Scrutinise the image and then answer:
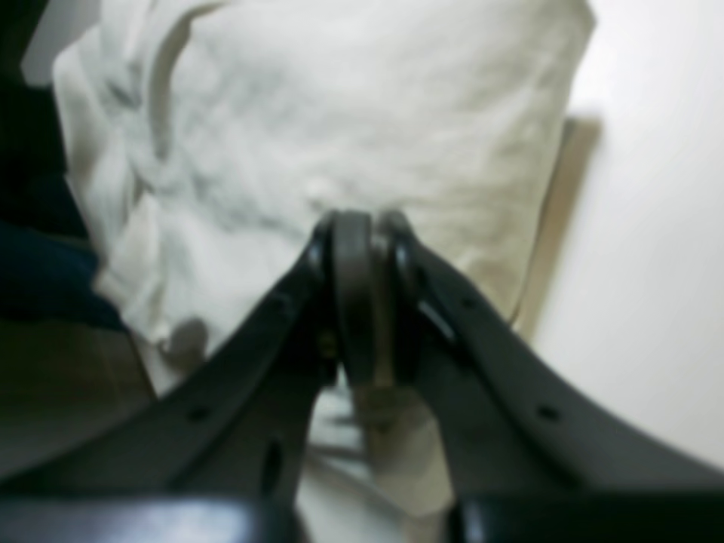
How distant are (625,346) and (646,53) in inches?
3.87

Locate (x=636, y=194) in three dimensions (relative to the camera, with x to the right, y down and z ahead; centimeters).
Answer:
(9.0, -2.5, 13.2)

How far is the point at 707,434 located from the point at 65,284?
3.104 feet

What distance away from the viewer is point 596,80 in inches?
5.61

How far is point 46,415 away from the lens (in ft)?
4.32

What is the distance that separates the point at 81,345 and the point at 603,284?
179.4cm

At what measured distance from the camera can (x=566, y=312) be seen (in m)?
0.14

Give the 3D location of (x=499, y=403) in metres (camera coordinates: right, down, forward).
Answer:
(0.020, 0.019, 0.059)

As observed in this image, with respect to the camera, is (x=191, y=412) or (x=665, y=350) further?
(x=665, y=350)

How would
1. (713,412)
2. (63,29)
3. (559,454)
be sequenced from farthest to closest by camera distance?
(63,29)
(713,412)
(559,454)

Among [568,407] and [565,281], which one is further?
[565,281]

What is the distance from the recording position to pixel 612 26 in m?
0.14

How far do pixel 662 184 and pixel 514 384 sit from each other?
110 mm

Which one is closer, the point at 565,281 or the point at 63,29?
the point at 565,281

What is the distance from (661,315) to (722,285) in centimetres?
1.8

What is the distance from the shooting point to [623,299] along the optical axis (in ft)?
0.43

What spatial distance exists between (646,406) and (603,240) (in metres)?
0.05

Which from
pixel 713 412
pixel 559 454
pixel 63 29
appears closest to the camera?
pixel 559 454

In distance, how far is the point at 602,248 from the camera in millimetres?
136

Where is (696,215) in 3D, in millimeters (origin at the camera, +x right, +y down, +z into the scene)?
(103, -17, 122)

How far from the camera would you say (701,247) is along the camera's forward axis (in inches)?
4.75

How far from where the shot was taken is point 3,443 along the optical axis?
1199 millimetres

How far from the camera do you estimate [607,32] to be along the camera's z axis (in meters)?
0.14
